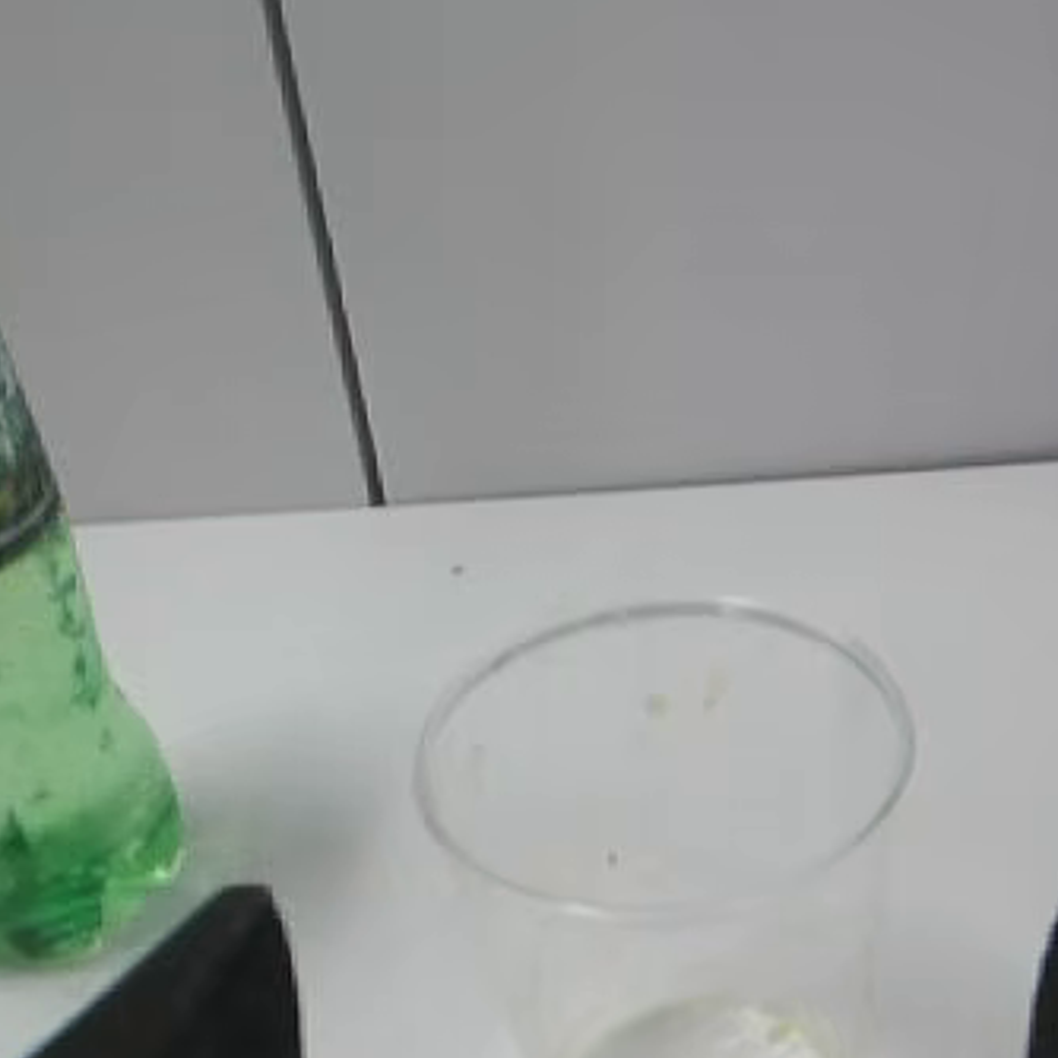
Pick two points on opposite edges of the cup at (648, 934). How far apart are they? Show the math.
Physical span ≈ 6.3 cm
Endpoints: (501, 994), (883, 839)
Apparent span = √((883 - 501)² + (994 - 839)²) = 412 px
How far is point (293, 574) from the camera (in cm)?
43.3
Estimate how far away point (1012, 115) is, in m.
0.387
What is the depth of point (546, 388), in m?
0.435
